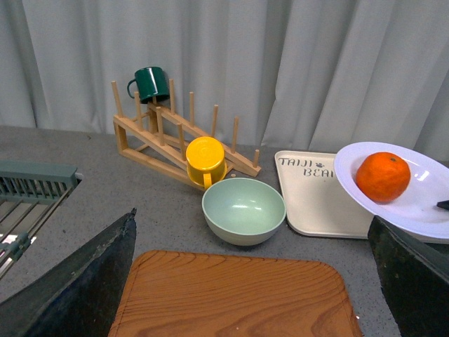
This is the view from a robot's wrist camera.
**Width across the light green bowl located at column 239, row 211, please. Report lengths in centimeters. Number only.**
13.3

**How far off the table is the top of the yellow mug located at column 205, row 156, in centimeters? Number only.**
12.0

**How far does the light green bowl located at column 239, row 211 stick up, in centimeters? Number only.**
5.6

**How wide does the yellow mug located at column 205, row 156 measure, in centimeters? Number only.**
6.5

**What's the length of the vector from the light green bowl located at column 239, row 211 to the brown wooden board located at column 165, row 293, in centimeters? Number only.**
19.7

